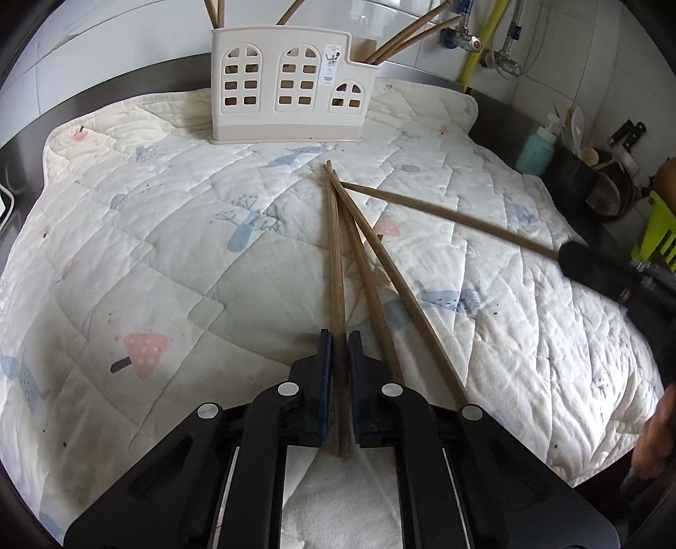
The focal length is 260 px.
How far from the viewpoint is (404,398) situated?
7.2 centimetres

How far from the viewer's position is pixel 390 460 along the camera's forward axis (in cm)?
9.1

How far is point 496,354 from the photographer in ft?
0.44

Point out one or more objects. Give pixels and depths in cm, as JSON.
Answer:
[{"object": "cream utensil holder", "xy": [292, 85], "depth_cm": 22.4}, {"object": "teal bottle", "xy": [536, 148], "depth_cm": 37.1}, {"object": "quilted mat", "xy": [148, 235], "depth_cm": 14.8}]

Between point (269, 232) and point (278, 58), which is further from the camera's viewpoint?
point (278, 58)

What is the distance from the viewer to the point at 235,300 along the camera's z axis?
0.428 ft

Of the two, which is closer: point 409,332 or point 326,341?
point 326,341

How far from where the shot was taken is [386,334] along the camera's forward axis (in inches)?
5.15

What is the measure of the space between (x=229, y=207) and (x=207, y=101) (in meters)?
0.20

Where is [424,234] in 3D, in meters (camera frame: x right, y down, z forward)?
(0.066, -0.031, 0.195)

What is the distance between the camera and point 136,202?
0.552 feet

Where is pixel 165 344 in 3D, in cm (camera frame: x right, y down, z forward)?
(-8.7, 3.6, 10.5)

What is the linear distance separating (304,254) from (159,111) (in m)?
0.31

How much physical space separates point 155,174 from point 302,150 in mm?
160

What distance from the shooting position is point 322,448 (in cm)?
9.2

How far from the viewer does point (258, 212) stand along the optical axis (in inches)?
7.06

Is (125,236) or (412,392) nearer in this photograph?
(412,392)

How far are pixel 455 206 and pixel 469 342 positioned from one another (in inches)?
5.89
